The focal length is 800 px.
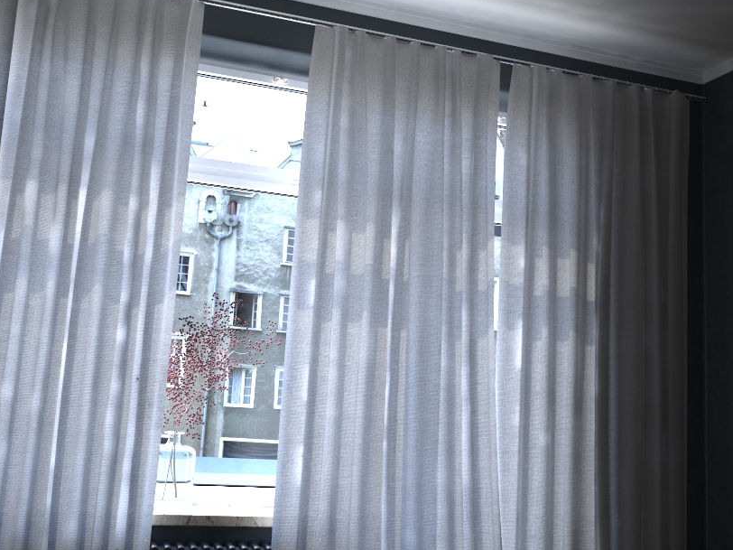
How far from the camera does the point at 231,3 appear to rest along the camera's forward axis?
3.08 m

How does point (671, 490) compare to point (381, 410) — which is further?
point (671, 490)

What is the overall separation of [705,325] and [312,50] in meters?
2.26

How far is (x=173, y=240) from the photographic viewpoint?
292 cm

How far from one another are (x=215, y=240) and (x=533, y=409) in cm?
149

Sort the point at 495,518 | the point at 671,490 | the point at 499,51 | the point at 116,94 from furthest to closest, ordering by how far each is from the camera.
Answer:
the point at 499,51 → the point at 671,490 → the point at 495,518 → the point at 116,94

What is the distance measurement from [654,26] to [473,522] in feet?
7.45

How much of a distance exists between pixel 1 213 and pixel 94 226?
0.31 m

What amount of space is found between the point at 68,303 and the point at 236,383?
2.72ft

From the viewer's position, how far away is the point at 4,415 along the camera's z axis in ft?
8.73

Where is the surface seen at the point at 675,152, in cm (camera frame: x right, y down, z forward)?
(139, -56, 368)

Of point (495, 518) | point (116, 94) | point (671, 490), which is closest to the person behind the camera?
point (116, 94)

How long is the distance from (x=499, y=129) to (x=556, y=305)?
981 millimetres

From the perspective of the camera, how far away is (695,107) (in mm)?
4028

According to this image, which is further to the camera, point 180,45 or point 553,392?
point 553,392

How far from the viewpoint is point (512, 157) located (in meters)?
3.44

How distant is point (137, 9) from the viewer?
2.96 m

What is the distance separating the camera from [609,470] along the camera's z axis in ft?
11.1

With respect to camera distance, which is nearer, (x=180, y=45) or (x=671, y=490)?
(x=180, y=45)

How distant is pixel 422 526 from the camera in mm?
3056

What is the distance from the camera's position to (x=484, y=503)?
10.3 ft

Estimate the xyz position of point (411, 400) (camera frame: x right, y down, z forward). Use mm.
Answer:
(174, 491, 3152)

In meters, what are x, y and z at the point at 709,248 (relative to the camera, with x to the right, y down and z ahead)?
(1.64, -0.13, 3.90)
